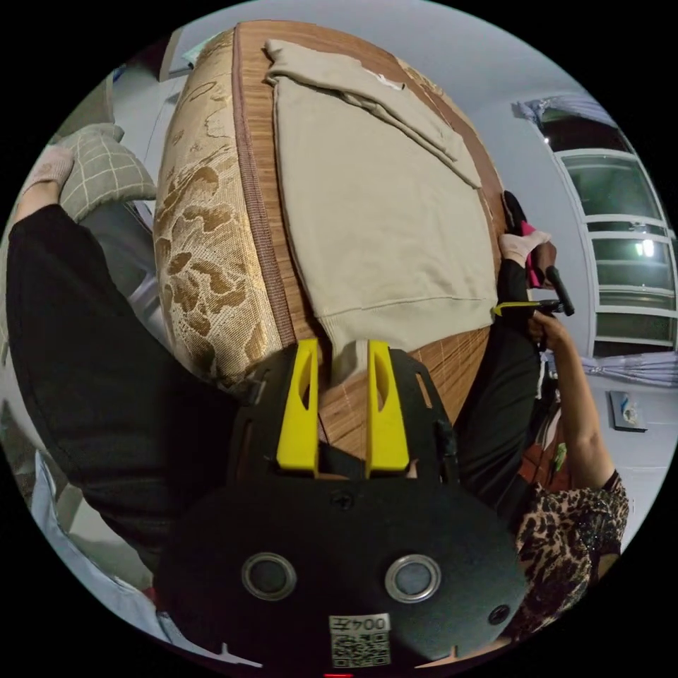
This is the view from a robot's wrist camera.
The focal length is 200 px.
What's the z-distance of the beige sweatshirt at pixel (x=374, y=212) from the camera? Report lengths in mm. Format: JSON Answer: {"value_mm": 219}
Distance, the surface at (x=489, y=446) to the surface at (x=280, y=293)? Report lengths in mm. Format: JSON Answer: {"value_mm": 463}
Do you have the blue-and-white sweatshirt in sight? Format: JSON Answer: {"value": false}
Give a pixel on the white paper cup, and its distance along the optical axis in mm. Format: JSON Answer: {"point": null, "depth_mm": null}
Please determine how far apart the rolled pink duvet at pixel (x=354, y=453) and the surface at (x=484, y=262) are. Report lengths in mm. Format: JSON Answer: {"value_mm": null}
